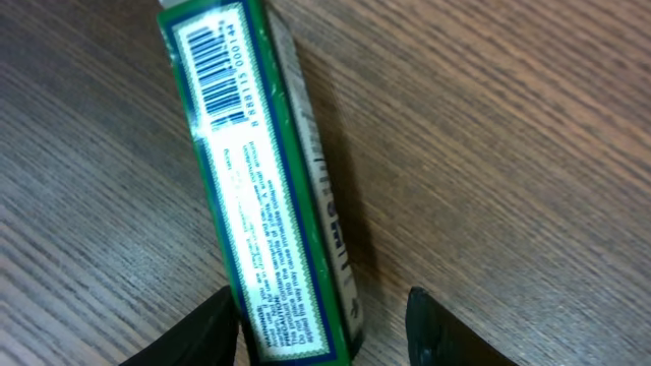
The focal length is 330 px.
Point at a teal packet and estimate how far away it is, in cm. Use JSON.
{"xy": [236, 67], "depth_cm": 7.5}
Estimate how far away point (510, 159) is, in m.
0.10
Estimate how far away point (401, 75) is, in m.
0.10
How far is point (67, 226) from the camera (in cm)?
12.0
